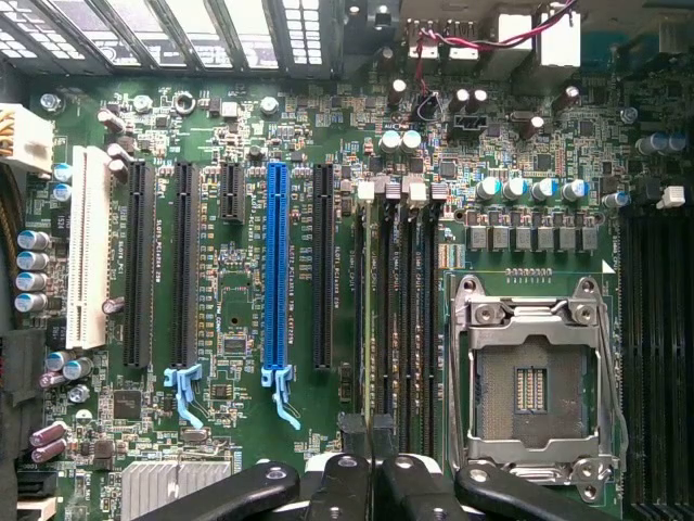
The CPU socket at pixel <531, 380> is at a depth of 0.196 meters.
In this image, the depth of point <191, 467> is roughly 0.188 meters.
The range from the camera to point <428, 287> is 0.197 meters.
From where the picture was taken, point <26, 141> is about 0.179 meters away.
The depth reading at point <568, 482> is 0.192 meters.
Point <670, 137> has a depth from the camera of 0.199 meters.
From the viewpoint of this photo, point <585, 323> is 0.195 meters away.
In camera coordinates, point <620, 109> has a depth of 0.206 meters.
